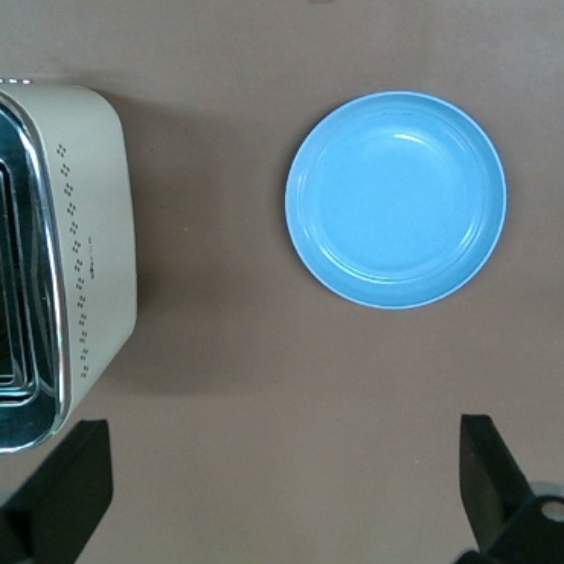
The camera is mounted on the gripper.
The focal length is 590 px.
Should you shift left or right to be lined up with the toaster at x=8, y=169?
left
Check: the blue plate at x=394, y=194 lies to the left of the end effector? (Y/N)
N
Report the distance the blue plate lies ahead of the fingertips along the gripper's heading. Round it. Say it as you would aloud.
thirty-eight centimetres
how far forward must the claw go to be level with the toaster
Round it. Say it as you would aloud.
twenty centimetres
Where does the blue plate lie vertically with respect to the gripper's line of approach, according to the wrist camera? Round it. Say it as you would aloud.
up by four centimetres
